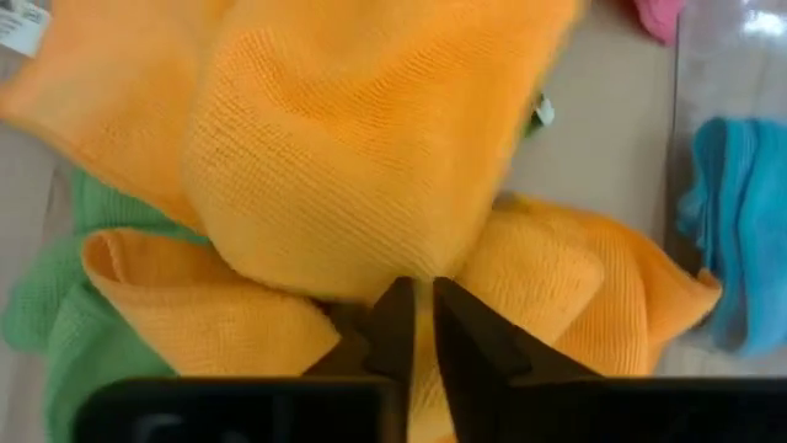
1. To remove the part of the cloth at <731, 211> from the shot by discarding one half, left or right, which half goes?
Right.
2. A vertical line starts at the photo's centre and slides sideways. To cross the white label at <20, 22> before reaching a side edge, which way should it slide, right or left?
Left.
